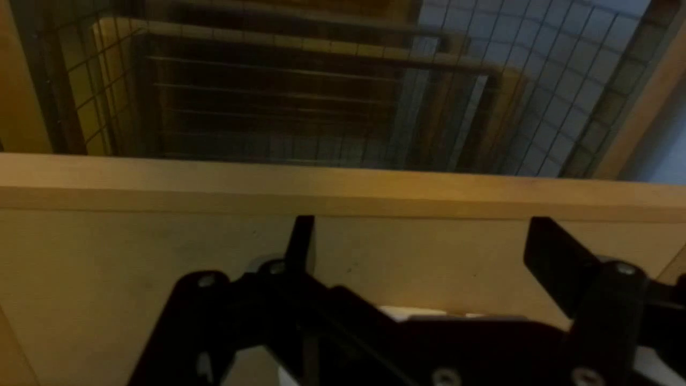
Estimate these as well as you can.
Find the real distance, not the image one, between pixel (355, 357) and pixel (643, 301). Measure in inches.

Roughly 3.1 in.

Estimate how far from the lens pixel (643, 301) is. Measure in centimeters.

Depth: 10.2 cm.

